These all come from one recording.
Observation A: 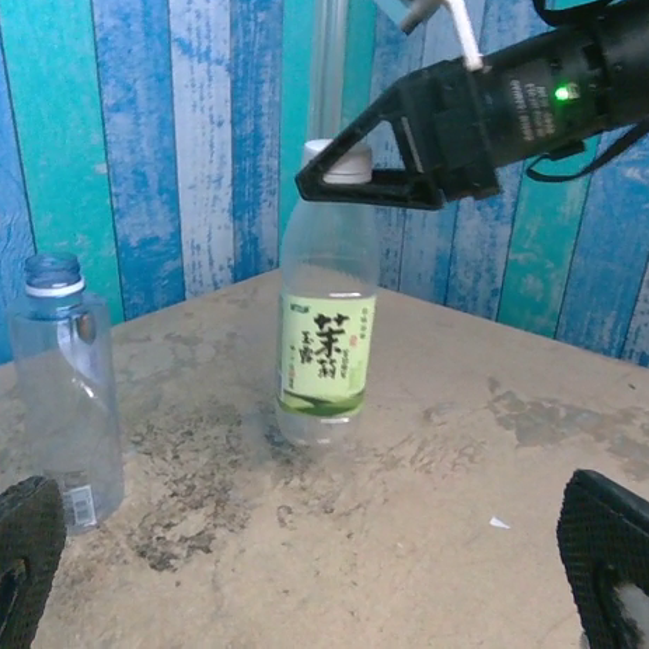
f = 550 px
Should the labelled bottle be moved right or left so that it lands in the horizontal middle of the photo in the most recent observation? Right.
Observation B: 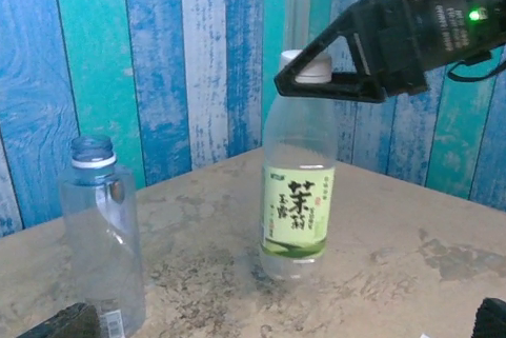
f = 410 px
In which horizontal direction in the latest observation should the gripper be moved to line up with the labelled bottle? Left.
